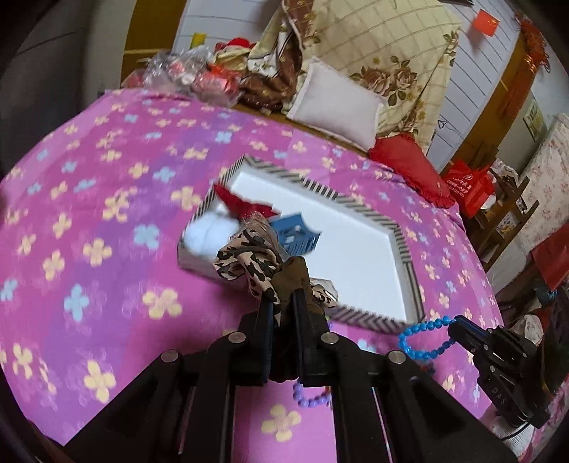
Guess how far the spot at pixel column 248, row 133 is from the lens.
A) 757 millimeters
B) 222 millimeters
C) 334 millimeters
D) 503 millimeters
D)

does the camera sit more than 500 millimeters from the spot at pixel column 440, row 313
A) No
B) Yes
A)

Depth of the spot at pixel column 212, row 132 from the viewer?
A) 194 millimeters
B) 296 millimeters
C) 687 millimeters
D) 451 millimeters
D)

